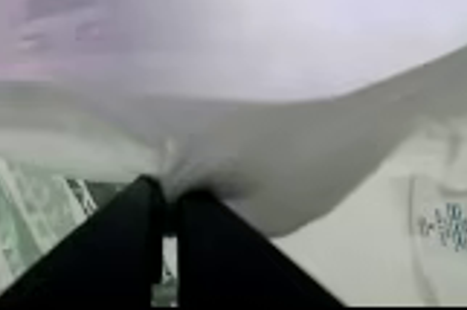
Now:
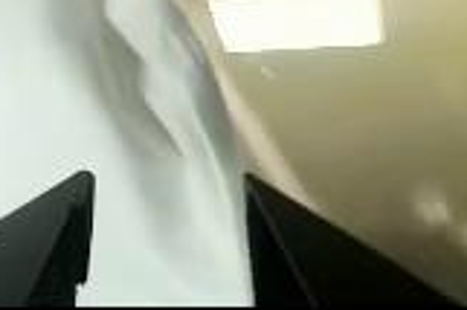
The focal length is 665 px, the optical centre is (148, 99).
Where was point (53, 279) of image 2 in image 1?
on the gripper
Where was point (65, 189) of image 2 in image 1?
on the gripper
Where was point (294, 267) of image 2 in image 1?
on the gripper
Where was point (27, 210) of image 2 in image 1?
on the gripper
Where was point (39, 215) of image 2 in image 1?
on the gripper
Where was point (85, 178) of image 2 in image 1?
on the gripper
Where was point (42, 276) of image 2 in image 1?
on the gripper
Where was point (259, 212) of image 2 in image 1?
on the gripper
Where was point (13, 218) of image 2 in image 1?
on the gripper
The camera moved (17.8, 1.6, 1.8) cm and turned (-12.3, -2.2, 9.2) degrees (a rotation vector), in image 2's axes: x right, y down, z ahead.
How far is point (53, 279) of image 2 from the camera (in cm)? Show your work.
Same point in image 1: it moves with the camera, so can't triangulate
Depth by eye ≈ 13.2 cm
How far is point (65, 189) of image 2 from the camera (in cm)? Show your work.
Same point in image 1: it moves with the camera, so can't triangulate
Depth by eye ≈ 15.1 cm
